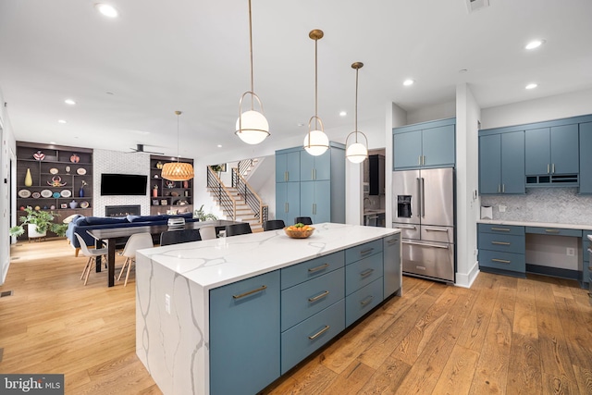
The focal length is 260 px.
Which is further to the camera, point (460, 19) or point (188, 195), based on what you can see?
point (188, 195)

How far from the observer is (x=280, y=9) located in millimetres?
2139

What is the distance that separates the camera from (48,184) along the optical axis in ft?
26.0

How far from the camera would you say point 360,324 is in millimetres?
2574

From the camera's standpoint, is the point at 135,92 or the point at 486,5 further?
the point at 135,92

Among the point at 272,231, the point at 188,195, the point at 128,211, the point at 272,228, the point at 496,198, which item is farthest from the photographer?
the point at 188,195

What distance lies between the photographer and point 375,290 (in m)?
2.71

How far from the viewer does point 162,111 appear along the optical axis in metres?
4.70

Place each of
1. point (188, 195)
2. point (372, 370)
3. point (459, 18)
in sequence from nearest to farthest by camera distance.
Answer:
1. point (372, 370)
2. point (459, 18)
3. point (188, 195)

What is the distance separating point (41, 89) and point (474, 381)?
582 centimetres

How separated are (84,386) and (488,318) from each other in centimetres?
350

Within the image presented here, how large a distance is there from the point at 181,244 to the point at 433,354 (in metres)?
2.26

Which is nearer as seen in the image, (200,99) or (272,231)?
(272,231)

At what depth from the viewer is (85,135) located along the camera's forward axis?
21.7 ft

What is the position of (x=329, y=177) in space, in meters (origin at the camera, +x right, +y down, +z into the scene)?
(0.65, -0.39, 5.07)

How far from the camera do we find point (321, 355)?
2072 mm

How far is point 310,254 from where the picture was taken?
6.25 feet

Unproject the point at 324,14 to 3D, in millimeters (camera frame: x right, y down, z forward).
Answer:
(237, -1535, 2199)

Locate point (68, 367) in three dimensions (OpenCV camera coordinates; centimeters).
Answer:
(-167, 126, 193)

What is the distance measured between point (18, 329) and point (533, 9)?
17.4ft

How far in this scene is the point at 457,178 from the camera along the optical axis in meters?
3.71

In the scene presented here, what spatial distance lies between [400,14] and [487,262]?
12.7ft

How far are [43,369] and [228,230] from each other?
1.82 meters
